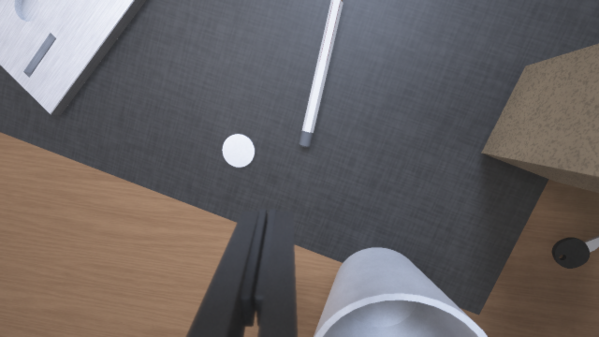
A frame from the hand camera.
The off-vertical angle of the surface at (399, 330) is 10 deg.
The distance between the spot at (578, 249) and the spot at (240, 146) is 22.4 cm.
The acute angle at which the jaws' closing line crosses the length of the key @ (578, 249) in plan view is 28 deg.
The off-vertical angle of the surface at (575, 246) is 90 deg.
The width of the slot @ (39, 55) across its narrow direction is 0.6 cm.
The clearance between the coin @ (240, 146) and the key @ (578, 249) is 20.1 cm.
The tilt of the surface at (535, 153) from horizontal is 90 deg.
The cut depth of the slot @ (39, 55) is 0.5 cm.
